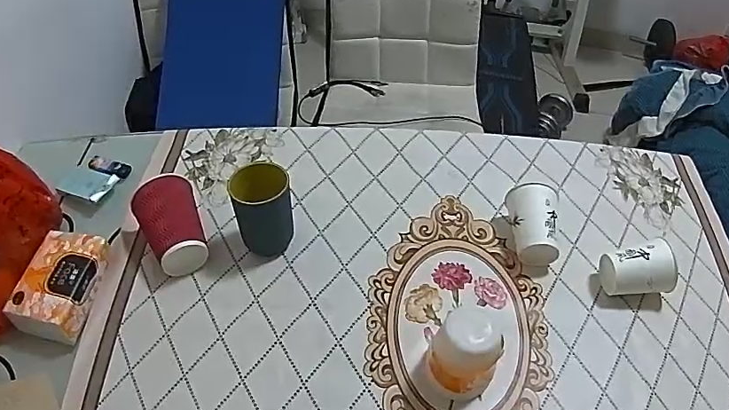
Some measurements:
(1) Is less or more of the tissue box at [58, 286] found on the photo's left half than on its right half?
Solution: more
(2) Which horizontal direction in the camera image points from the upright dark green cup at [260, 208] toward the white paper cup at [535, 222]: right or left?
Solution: right
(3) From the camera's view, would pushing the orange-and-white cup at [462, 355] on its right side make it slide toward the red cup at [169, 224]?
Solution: yes
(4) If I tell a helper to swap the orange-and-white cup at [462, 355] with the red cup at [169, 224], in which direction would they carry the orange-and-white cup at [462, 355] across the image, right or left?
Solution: left
